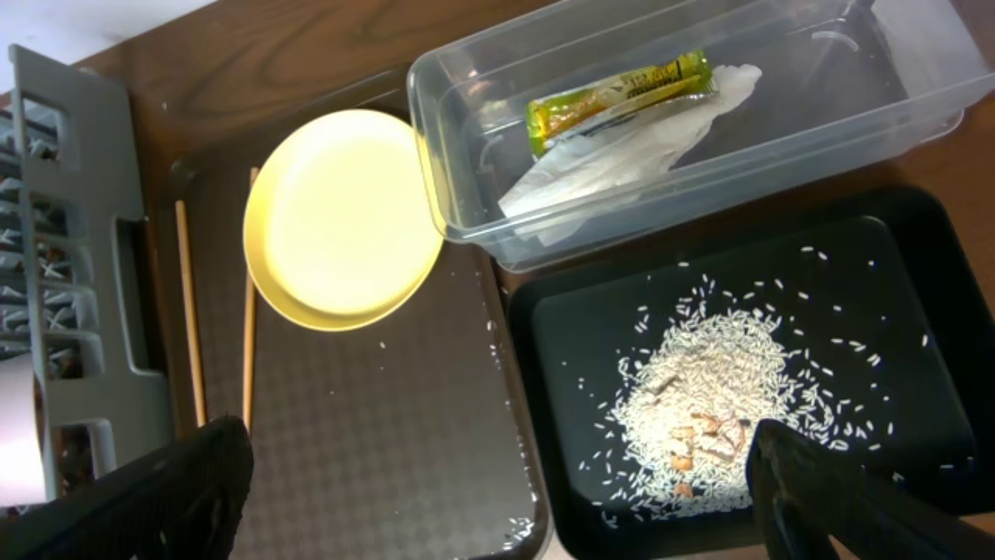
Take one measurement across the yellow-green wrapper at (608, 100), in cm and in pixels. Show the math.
Real span ≈ 13.2 cm
Opposite edges: (528, 131), (708, 64)
Span in pixels = √((708 − 528)² + (131 − 64)²) = 192 px
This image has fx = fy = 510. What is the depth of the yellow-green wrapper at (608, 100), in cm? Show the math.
Depth = focal length × real span / span in pixels = 510 × 13.2 / 192 = 35.1 cm
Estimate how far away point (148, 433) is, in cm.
42.7
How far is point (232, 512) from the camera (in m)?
0.092
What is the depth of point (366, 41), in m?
0.458
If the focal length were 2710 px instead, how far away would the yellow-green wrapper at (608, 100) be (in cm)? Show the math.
Depth = focal length × real span / span in pixels = 2710 × 13.2 / 192 = 186.3 cm
